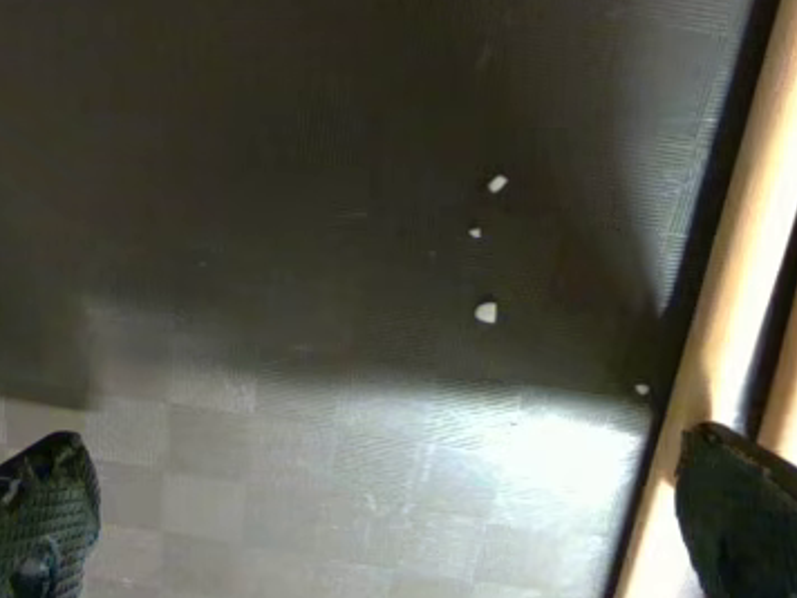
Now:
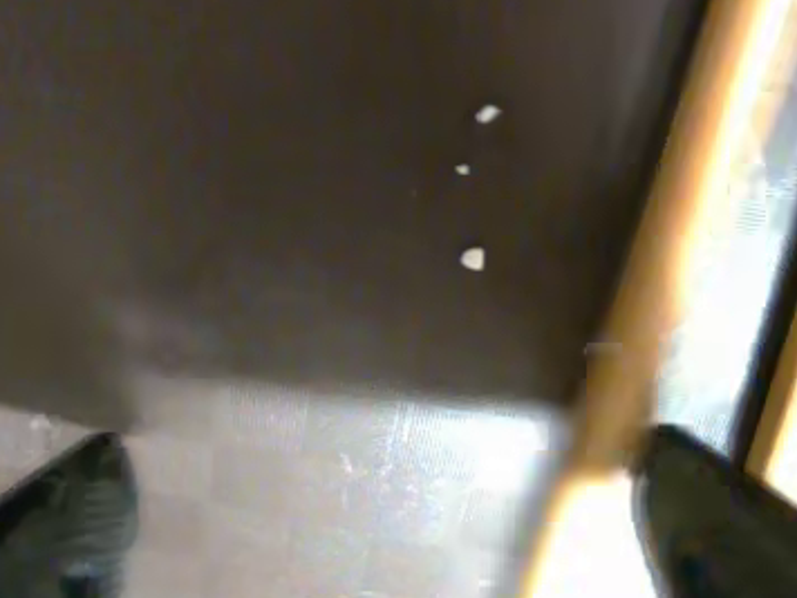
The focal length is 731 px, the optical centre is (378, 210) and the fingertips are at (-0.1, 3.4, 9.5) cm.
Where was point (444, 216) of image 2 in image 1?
[456, 273]
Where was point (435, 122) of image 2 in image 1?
[445, 189]
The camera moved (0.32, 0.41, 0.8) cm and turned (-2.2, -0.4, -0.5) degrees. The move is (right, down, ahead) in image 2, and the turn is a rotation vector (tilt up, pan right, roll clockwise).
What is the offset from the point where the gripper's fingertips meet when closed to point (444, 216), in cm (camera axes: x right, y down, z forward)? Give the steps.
Same point in image 1: (456, 273)
Lens distortion: small
Without the rotation = (456, 273) rotated by (2.2, 0.4, 0.5) degrees = (461, 246)
Shift in y = 246 - 216 = 30 px
Pixels from centre = 246 - 210 = 36 px
Depth = (focal length * move down - pixels from centre * move ahead) / shift = (731 * 0.41 - 36 * 0.8) / 30 = (299.71 - 28.8) / 30 = 270.91 / 30 = 9.0 cm
Right of the camera = (x - centre x) * depth / focal length = (444 - 378) * 9.0 / 731 = 0.8 cm
Down from the camera = (y - centre y) * depth / focal length = (216 - 210) * 9.0 / 731 = 0.1 cm
Offset = (right, down, depth) - fingertips = (0.8, 0.1, 9.0) - (-0.1, 3.4, 9.5) = (0.9, -3.3, -0.5) cm
Would the fingertips close on that exact spot? no
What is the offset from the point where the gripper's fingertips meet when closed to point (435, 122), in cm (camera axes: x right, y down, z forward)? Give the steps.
Same point in image 1: (445, 189)
Lens distortion: small
Without the rotation = (445, 189) rotated by (2.2, 0.4, 0.5) degrees = (451, 161)
Shift in y = 161 - 122 = 39 px
Pixels from centre = 161 - 210 = -49 px
Depth = (focal length * move down - pixels from centre * move ahead) / shift = (731 * 0.41 - (-49) * 0.8) / 39 = (299.71 - (-39.2)) / 39 = 338.91 / 39 = 8.7 cm
Right of the camera = (x - centre x) * depth / focal length = (435 - 378) * 8.7 / 731 = 0.7 cm
Down from the camera = (y - centre y) * depth / focal length = (122 - 210) * 8.7 / 731 = -1.0 cm
Offset = (right, down, depth) - fingertips = (0.7, -1.0, 8.7) - (-0.1, 3.4, 9.5) = (0.8, -4.4, -0.8) cm
Would the fingertips close on that exact spot? no
